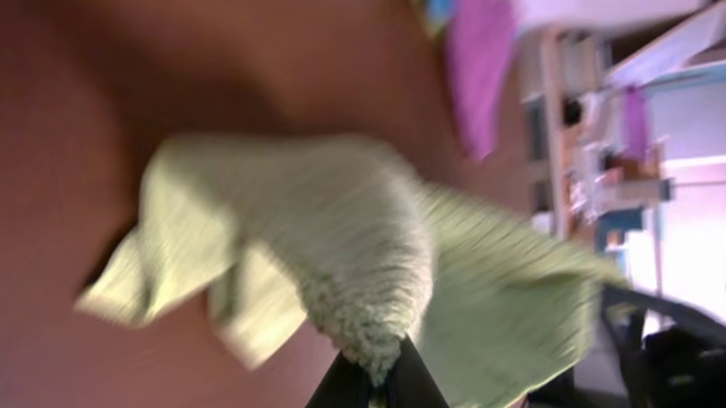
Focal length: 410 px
Question: How far into the scene is the spot at (101, 404), counting from the camera in millimetres? Reply in plain English.
Answer: I'd say 193 mm.

Question: Distance from camera to the spot at (129, 105): does it exceed 130 mm? True or false?
Answer: True.

Question: Can you tell how far the spot at (692, 108) is from the camera in millimetres? Reply in plain English.
Answer: I'd estimate 2169 mm.

Question: Which is nearer in depth, the spot at (719, 10) or the spot at (714, 254)? Reply in plain English.
Answer: That's the spot at (719, 10).

Question: distance from camera to the spot at (1, 315) in millimetres? Reply in plain English.
Answer: It's about 166 mm away.

Question: Estimate depth: the spot at (666, 244). [millimetres] Reply in plain English.
Answer: It's about 2354 mm away.

